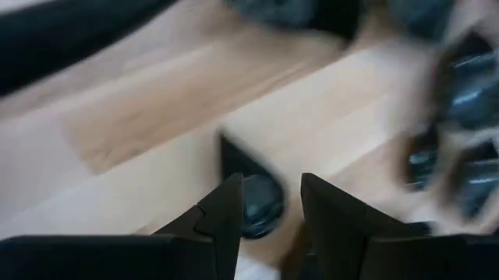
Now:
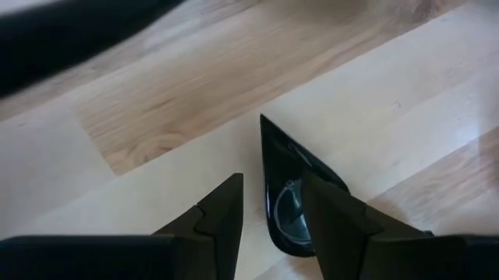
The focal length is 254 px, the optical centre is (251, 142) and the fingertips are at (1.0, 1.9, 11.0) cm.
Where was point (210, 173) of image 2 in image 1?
[172, 174]
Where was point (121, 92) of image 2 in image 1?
[100, 106]
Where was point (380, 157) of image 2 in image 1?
[313, 157]
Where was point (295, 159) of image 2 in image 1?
[244, 162]
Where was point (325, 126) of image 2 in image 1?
[269, 134]
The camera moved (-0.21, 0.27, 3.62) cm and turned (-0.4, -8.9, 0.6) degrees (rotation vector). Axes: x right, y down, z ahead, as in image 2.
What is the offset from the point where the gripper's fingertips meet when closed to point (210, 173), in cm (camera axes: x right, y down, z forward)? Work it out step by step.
Same point in image 1: (172, 174)
Lens distortion: small
Corrected for the turn = (172, 174) rotated by (0.4, 8.9, -0.6) degrees = (214, 172)
Disparity in x = 214 - 210 = 4 px, too small to triangulate
Estimated depth ≈ 13.8 cm
Right of the camera = (x - centre x) * depth / focal length = (210 - 251) * 13.8 / 254 = -2.2 cm
Down from the camera = (y - centre y) * depth / focal length = (173 - 142) * 13.8 / 254 = 1.7 cm
Offset = (right, down, depth) - fingertips = (-2.2, 1.7, 13.8) - (1.0, 1.9, 11.0) = (-3.2, -0.2, 2.8) cm
Between the fingers? no
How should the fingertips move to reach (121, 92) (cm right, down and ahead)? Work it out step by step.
Same point in image 1: (100, 106)
Lens distortion: small
Corrected for the turn = (100, 106) rotated by (0.4, 8.9, -0.6) degrees = (149, 108)
Disparity in x = 149 - 121 = 28 px
Pixels from centre = 149 - 251 = -102 px
Depth = (focal length * move right - pixels from centre * move ahead) / disparity = (254 * (-0.21) - (-102) * 3.62) / 28 = (-53.34 - (-369.24)) / 28 = 315.9 / 28 = 11.3 cm
Right of the camera = (x - centre x) * depth / focal length = (121 - 251) * 11.3 / 254 = -5.8 cm
Down from the camera = (y - centre y) * depth / focal length = (92 - 142) * 11.3 / 254 = -2.2 cm
Offset = (right, down, depth) - fingertips = (-5.8, -2.2, 11.3) - (1.0, 1.9, 11.0) = (-6.8, -4.1, 0.3) cm
Between the fingers? no
